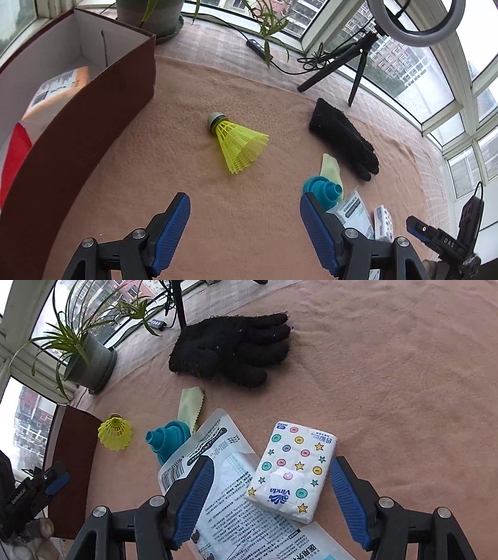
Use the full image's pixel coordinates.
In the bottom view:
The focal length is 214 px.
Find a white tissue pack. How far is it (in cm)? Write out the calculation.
Pixel: (294, 473)
Opposite edges: (261, 458), (325, 481)
Size in pixels = sqrt((325 - 261)^2 + (481 - 458)^2) = 68 px
Real size: about 5.2 cm
Distance from the camera = focal length * real size / size in pixels = 214 * 5.2 / 68 = 16.4 cm
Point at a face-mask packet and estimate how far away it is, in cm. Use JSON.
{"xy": [236, 510], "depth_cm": 17.1}
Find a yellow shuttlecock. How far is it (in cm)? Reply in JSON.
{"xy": [115, 433], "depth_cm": 28.6}
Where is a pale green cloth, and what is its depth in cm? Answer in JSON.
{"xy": [191, 406], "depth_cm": 25.9}
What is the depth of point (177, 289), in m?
0.296
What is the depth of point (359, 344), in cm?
21.0
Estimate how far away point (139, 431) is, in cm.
29.7
